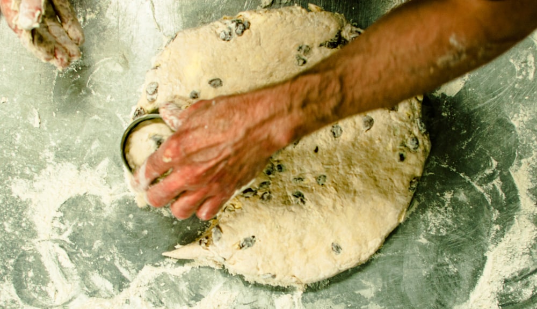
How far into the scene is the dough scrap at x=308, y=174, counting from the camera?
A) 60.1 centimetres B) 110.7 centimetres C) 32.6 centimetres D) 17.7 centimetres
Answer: A) 60.1 centimetres
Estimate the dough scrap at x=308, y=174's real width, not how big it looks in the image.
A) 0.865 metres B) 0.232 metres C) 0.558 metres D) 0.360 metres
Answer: D) 0.360 metres
